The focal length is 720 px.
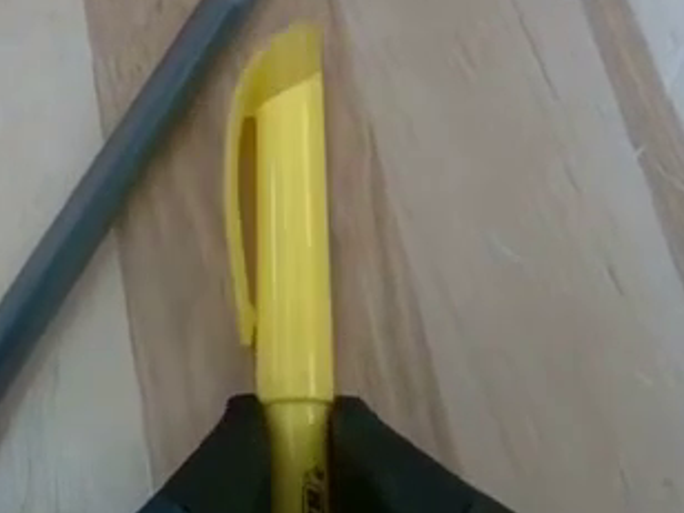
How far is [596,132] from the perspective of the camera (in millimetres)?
113

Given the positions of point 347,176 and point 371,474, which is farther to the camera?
point 347,176

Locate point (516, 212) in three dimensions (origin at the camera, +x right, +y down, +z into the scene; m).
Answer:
(0.024, -0.006, 0.108)

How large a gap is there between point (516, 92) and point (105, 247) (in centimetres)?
6.4

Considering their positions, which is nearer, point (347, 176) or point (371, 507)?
point (371, 507)

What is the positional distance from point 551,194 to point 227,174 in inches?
1.83

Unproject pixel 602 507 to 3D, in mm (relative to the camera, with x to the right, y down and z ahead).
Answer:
(34, 33, 98)

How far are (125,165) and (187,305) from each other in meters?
0.021

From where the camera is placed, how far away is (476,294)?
0.340 feet

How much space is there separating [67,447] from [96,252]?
1.06 inches

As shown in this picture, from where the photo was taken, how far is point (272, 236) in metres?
0.097

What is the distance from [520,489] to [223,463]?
0.041 metres

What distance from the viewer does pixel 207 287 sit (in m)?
0.100

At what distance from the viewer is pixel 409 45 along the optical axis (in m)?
0.112

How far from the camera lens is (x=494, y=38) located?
114 millimetres

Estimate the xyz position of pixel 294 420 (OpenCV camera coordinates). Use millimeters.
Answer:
(-6, 21, 91)

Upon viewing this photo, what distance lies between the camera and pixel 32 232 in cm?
9.8

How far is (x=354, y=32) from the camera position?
0.112 m

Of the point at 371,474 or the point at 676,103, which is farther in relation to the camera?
the point at 676,103

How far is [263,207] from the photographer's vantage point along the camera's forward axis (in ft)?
0.325

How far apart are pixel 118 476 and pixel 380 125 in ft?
0.204
